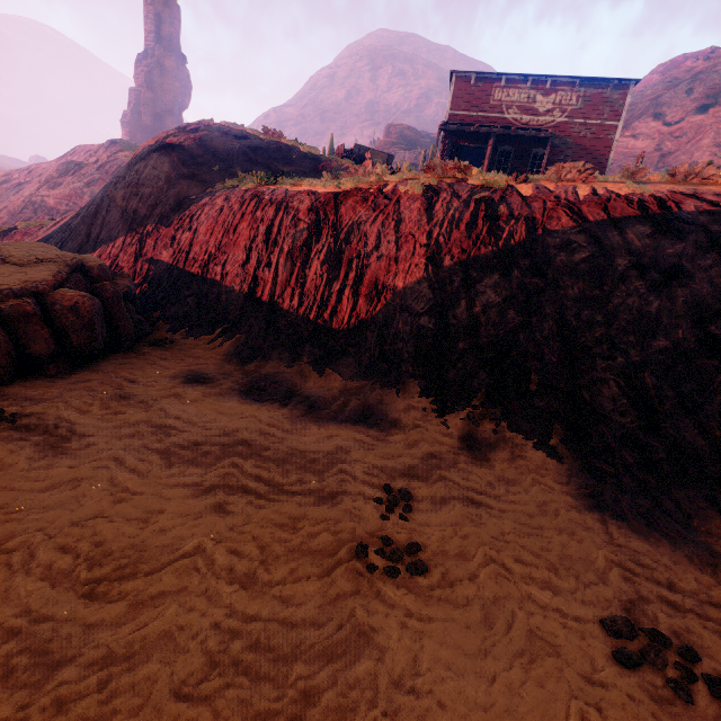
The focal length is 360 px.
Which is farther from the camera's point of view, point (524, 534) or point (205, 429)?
point (205, 429)

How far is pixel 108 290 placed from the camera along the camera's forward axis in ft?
25.5

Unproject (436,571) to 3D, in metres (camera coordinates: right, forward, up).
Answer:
(0.71, 3.38, -1.98)

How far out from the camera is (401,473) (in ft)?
16.2

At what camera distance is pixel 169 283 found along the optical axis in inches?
440

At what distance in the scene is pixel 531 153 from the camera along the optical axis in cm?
2217

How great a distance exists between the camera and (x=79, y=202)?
37156mm

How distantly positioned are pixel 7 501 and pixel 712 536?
7.93m

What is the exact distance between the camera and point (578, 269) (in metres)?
7.56

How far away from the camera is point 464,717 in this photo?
2.29 meters

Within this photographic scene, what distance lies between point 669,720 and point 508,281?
273 inches

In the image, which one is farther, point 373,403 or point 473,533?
point 373,403

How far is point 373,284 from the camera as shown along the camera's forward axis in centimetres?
878

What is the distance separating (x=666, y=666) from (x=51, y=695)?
424 cm

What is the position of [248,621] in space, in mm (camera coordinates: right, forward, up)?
(-836, 2688, -1944)

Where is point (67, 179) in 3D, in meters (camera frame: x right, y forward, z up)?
(-32.36, 39.75, 19.94)

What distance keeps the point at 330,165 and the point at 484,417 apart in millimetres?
17287

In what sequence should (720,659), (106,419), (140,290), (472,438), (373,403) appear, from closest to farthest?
(720,659) < (106,419) < (472,438) < (373,403) < (140,290)

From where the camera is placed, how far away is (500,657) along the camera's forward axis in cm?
269

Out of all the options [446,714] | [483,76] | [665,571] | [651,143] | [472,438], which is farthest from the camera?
[651,143]

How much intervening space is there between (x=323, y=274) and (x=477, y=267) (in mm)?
3761

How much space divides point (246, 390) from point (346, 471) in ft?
10.2
